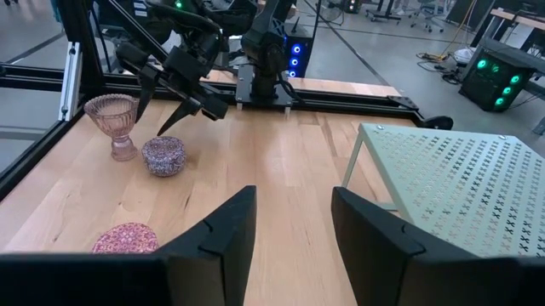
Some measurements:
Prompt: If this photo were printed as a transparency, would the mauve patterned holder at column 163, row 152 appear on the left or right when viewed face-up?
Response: left

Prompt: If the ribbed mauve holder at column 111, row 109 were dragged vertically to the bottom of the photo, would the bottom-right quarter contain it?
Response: no

